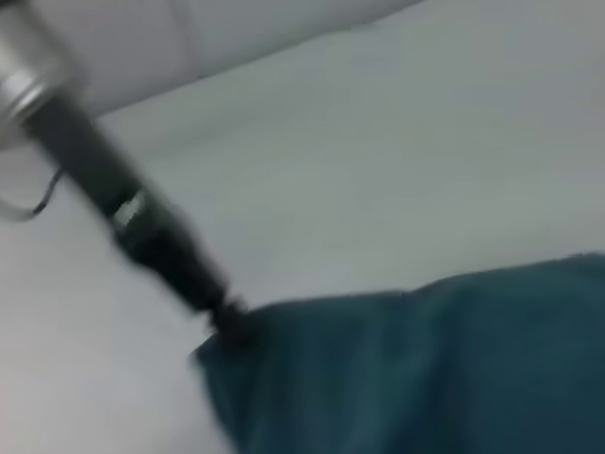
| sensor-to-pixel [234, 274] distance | 620 mm |
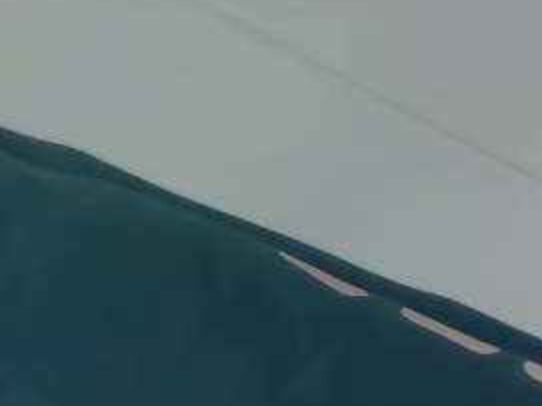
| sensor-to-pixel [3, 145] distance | 447 mm |
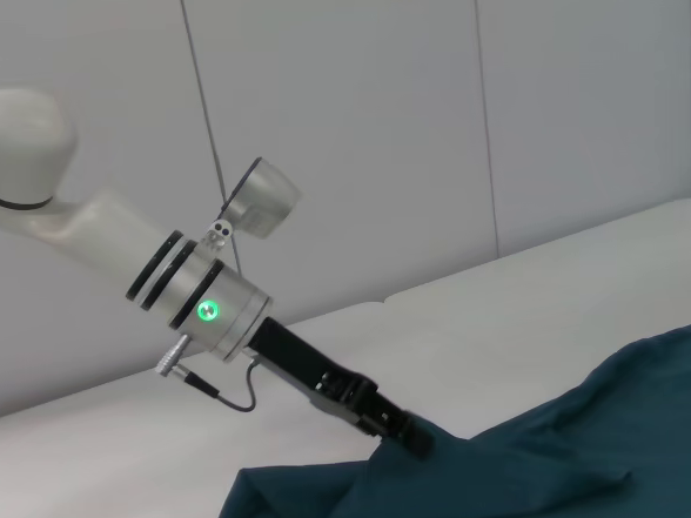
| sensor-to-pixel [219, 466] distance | 603 mm |
